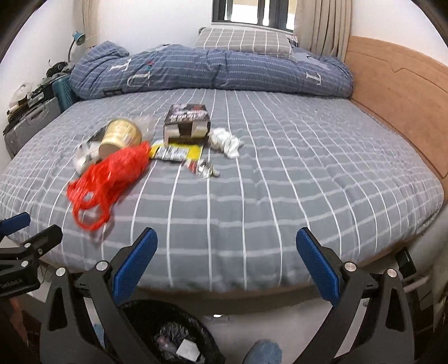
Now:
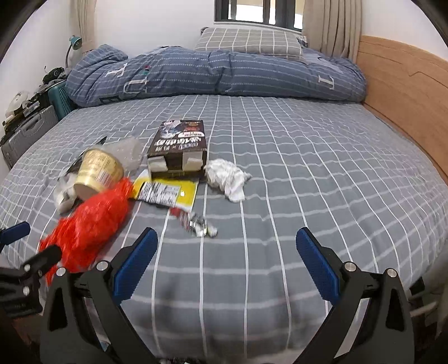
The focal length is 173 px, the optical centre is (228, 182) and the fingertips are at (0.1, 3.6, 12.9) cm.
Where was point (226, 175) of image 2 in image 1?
[225, 138]
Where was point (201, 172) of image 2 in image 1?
[205, 139]
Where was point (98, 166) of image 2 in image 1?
[123, 131]
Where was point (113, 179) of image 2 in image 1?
[133, 143]
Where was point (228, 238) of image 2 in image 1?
[228, 178]
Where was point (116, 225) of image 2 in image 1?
[139, 172]
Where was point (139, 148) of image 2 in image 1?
[153, 123]
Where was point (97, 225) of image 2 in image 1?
[125, 168]
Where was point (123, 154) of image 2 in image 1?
[141, 126]
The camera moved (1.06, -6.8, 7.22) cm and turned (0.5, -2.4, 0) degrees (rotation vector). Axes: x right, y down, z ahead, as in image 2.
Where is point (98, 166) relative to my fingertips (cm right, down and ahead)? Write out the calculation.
Same point in image 1: (123, 131)
Lens distortion: too large to triangulate
Estimated depth: about 20.0 cm
Right of the camera: about -19.0 cm
Down from the camera: about -2.3 cm
From the fingertips = (right, down, depth) - fingertips = (-19.0, -2.3, 20.0) - (0.1, 3.6, 12.9) = (-19.1, -5.9, 7.1) cm
Would the fingertips close on that exact spot? no
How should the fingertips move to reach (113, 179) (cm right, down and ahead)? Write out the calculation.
Same point in image 1: (133, 143)
Lens distortion: too large to triangulate
Estimated depth: about 22.2 cm
Right of the camera: about -17.6 cm
Down from the camera: about -0.4 cm
From the fingertips = (right, down, depth) - fingertips = (-17.6, -0.4, 22.2) - (0.1, 3.6, 12.9) = (-17.7, -4.0, 9.3) cm
Would the fingertips close on that exact spot? no
